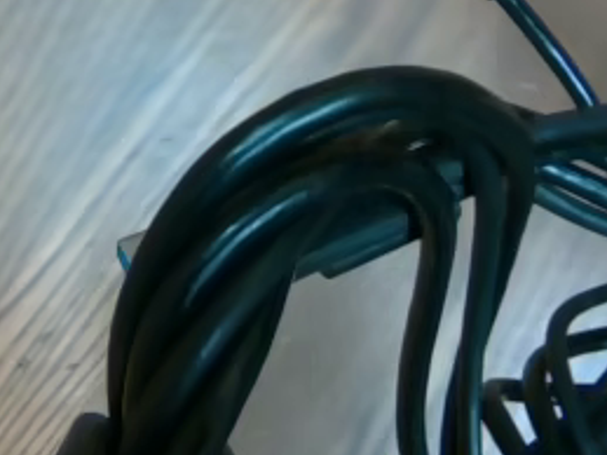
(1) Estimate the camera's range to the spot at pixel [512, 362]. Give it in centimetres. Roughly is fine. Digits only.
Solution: 36
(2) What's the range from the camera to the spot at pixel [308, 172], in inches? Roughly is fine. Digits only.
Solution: 3
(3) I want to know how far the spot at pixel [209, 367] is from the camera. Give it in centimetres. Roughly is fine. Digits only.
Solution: 8
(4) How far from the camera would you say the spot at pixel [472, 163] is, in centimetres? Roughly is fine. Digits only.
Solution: 11
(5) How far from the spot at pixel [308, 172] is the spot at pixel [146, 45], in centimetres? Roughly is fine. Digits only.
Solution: 28
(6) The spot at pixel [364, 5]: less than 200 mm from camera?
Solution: No.
